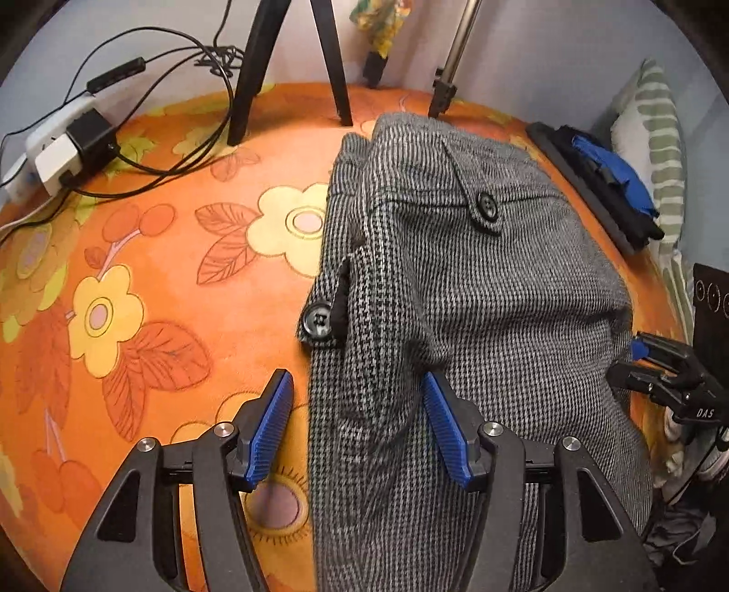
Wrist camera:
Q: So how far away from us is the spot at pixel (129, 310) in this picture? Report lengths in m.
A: I'd estimate 0.119 m.
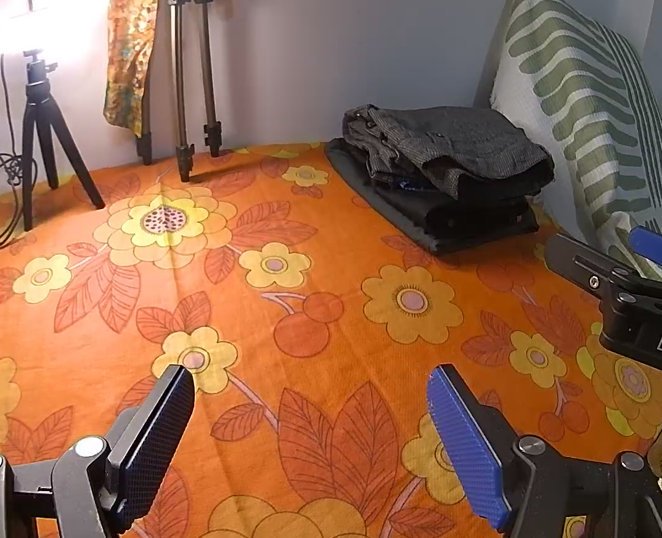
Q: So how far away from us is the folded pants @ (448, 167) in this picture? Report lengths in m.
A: I'd estimate 0.397 m.
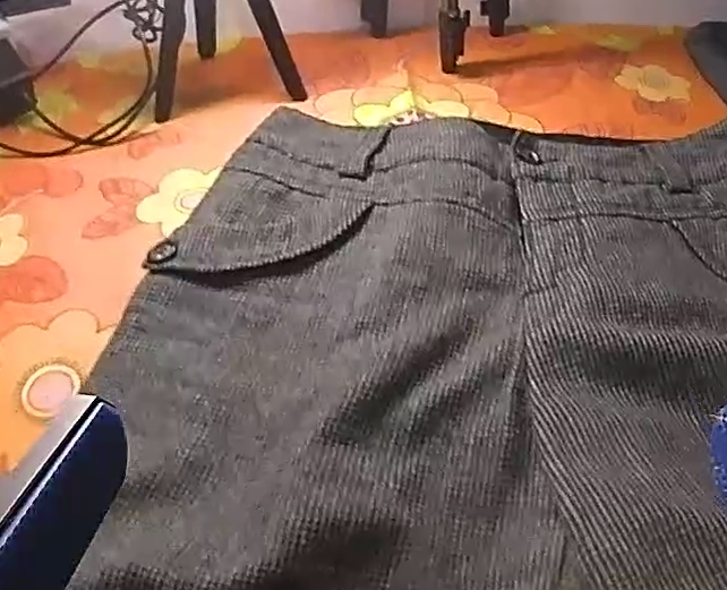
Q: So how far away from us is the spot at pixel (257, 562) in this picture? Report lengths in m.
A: I'd estimate 0.235 m.
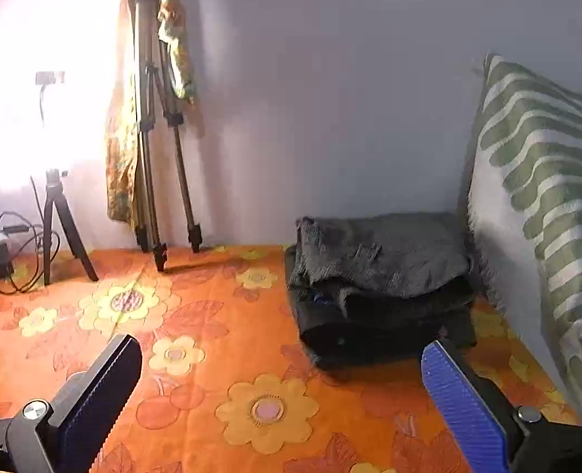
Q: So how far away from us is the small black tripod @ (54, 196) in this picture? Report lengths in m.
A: I'd estimate 0.471 m.
